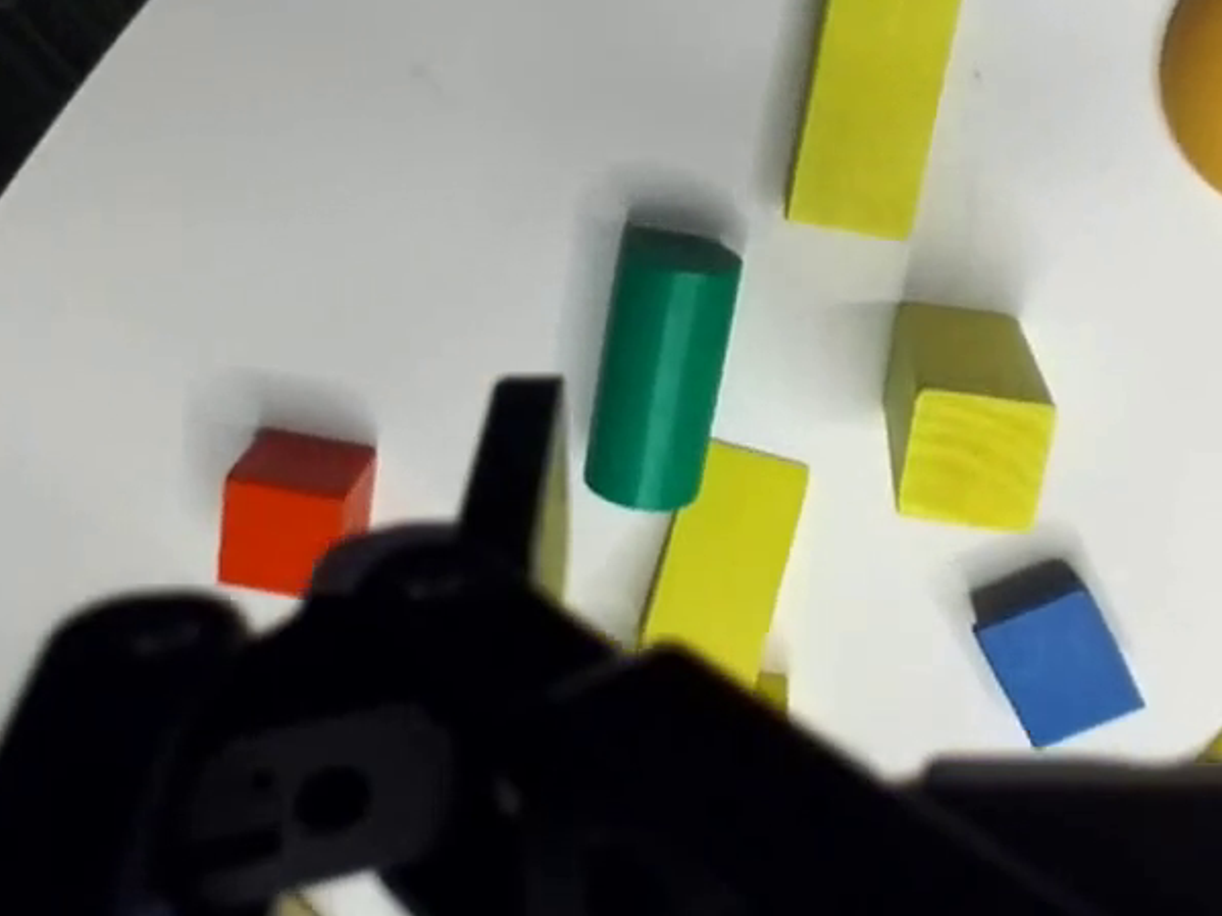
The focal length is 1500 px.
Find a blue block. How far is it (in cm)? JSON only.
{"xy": [1065, 678], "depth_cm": 36.5}
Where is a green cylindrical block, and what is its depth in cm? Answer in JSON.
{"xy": [676, 270], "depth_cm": 32.5}
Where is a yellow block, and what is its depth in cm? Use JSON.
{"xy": [892, 9], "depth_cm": 31.9}
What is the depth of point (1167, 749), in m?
0.391
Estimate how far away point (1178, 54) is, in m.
0.332
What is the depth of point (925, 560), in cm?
37.8
